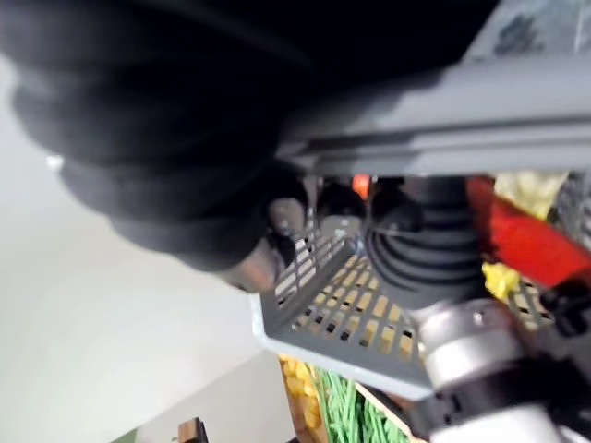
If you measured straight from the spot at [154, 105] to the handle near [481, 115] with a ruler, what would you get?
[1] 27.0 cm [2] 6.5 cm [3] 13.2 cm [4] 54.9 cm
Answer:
[2]
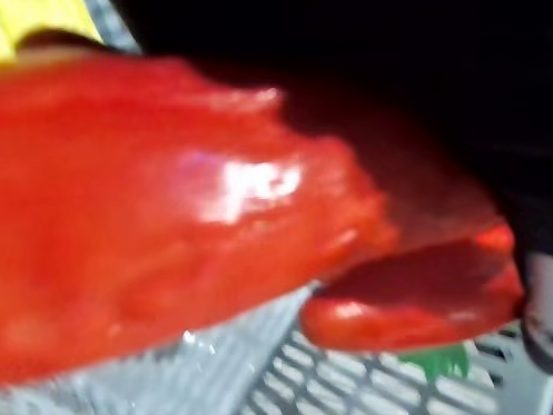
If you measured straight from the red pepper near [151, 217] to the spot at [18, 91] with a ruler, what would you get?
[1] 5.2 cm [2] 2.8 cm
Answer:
[2]
